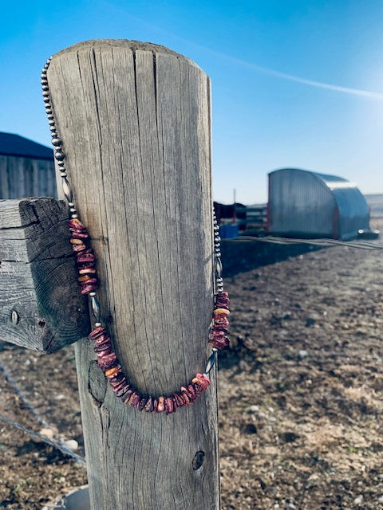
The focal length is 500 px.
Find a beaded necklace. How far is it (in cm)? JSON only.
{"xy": [91, 288], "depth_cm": 47.2}
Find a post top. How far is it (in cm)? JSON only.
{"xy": [123, 44], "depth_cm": 45.3}
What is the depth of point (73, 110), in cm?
45.8
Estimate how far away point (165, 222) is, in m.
0.470
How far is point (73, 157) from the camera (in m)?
0.469
